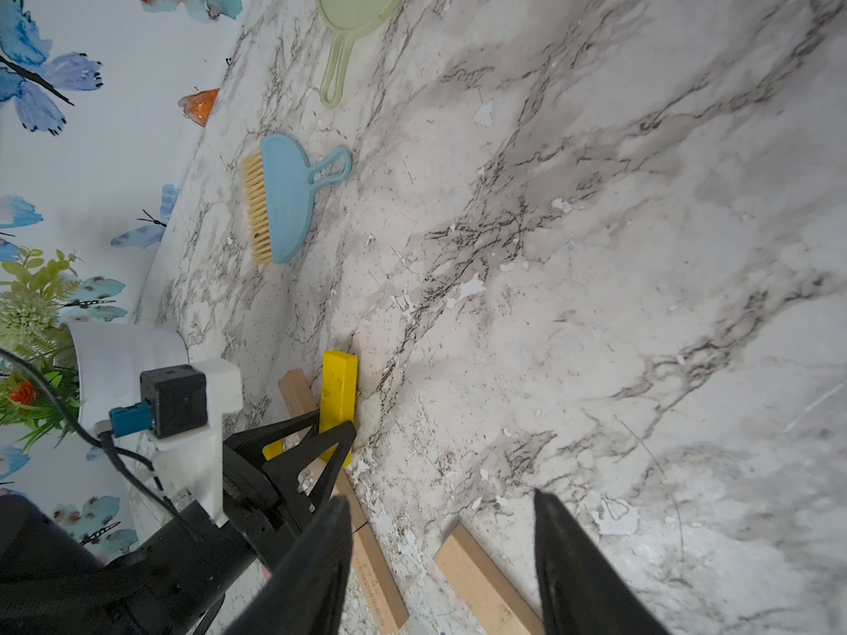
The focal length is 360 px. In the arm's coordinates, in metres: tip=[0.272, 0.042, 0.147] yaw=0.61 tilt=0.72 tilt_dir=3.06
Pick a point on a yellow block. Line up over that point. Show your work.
Yellow block: pixel (340, 362)
Spot straight below the gripper: (569, 402)
Gap right in the image ≈ -0.171 m
Gap up in the image ≈ 0.010 m
Image right, in the arm's axes = (cos(yaw), sin(yaw)) = (cos(0.61), sin(0.61)) = (0.820, 0.573)
Image up, in the arm's axes = (-sin(yaw), cos(yaw)) = (-0.573, 0.820)
Move = gap right * image right + gap up * image up = -0.171 * (0.820, 0.573) + 0.010 * (-0.573, 0.820) = (-0.146, -0.090) m
Goal = tip + move = (0.272, 0.042) + (-0.146, -0.090) = (0.126, -0.048) m
Distance to move = sqrt((-0.146)^2 + (-0.090)^2) = 0.172 m
Lined up before the move (within 0.02 m)? 0.172 >= 0.02, so no
